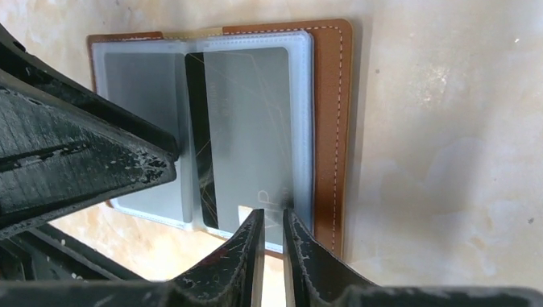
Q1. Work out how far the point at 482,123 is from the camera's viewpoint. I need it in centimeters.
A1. 11.0 centimeters.

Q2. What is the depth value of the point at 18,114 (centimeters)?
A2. 12.6 centimeters.

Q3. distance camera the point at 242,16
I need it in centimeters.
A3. 15.4 centimeters.

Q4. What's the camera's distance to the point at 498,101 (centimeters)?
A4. 10.6 centimeters.

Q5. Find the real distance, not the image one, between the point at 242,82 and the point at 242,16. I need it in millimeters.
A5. 31 millimeters.

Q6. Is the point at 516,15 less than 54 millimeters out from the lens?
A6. Nope.

